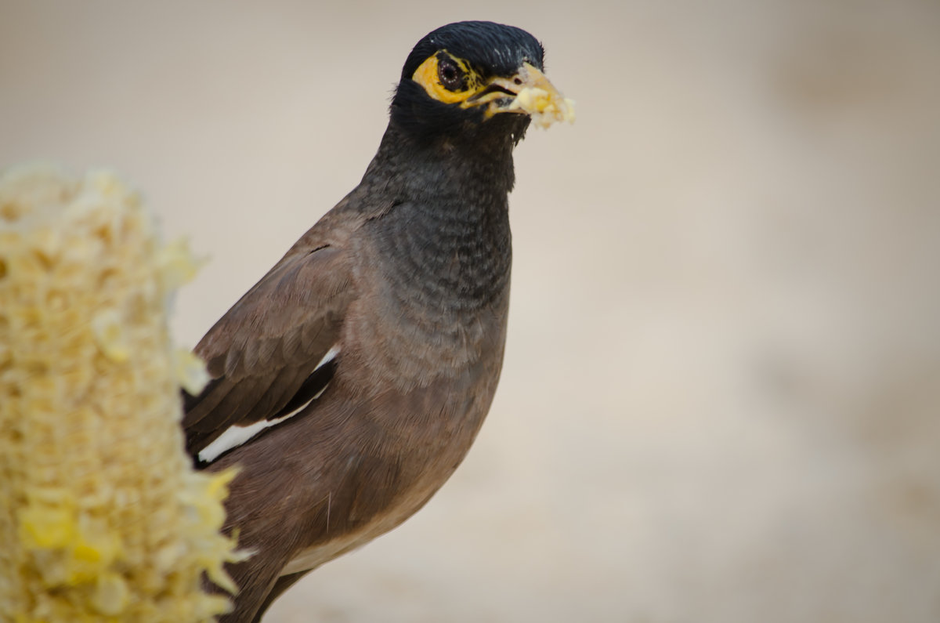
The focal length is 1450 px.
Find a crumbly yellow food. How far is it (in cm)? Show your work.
Pixel: (544, 106)
Edges: (515, 99), (573, 114)
Size in the image = sqrt((573 - 515)**2 + (114 - 99)**2) = 60 px
Real size ~ 1.7 cm
Depth = focal length * real size / size in the image = 1450 * 1.7 / 60 = 41.1 cm
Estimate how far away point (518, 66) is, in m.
0.43
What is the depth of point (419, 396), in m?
0.45
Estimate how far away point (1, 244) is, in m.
0.29
